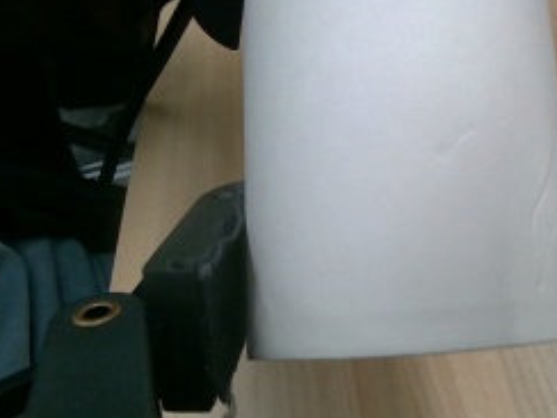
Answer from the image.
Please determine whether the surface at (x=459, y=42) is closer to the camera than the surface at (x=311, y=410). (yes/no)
Yes
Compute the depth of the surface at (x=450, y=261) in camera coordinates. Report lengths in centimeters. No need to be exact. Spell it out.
Seven centimetres
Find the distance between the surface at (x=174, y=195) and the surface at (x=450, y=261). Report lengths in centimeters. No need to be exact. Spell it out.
Twenty-six centimetres
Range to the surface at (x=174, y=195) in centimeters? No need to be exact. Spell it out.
Thirty-one centimetres
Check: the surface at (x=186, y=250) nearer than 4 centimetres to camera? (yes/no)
No
